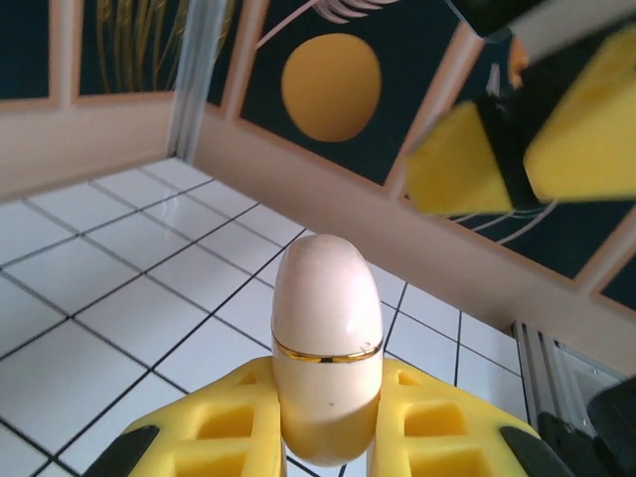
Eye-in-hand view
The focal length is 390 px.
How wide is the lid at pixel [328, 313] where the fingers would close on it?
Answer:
The span of the lid at pixel [328, 313] from edge to edge is 2 cm.
